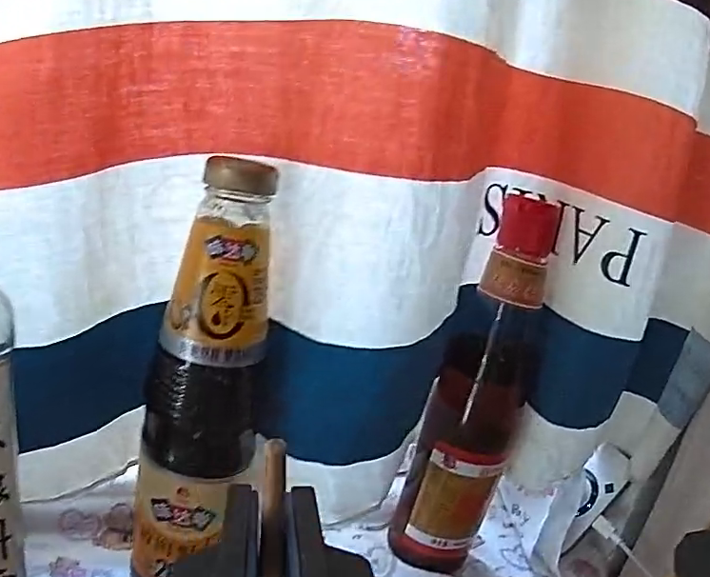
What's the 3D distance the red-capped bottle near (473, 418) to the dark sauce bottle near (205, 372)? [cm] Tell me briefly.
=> roughly 18 cm
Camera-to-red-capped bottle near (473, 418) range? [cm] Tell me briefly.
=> Approximately 36 cm.
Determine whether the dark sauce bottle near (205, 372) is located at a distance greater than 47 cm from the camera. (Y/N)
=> N
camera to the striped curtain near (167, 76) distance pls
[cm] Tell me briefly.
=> Approximately 24 cm.
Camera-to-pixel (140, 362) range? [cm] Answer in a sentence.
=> Its depth is about 29 cm.
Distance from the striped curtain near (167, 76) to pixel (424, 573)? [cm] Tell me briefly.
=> Best guess: 35 cm.
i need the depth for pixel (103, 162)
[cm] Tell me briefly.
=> Depth: 24 cm.
